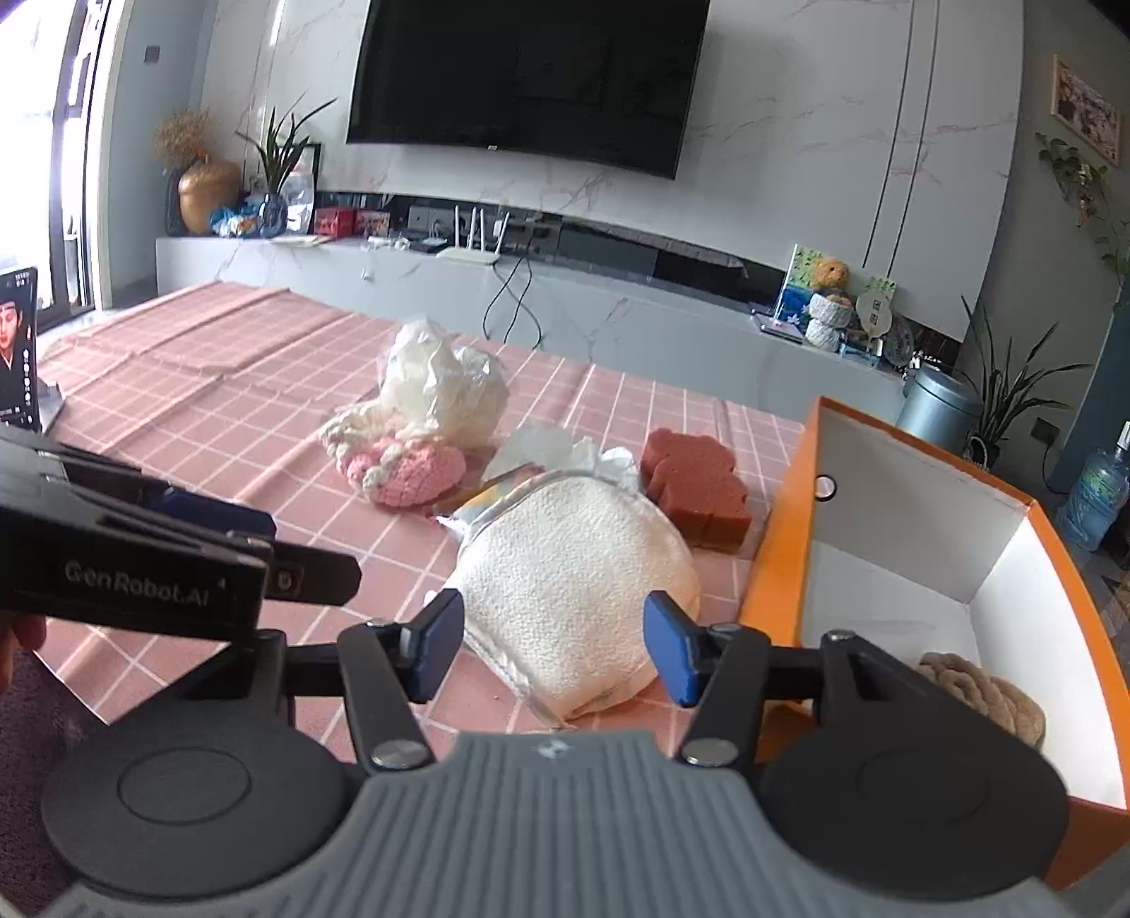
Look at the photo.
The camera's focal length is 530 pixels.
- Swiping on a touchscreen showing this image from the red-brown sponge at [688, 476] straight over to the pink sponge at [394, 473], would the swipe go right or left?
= left
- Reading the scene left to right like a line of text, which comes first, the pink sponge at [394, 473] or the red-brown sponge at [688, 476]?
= the pink sponge
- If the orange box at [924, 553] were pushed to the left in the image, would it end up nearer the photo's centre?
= yes
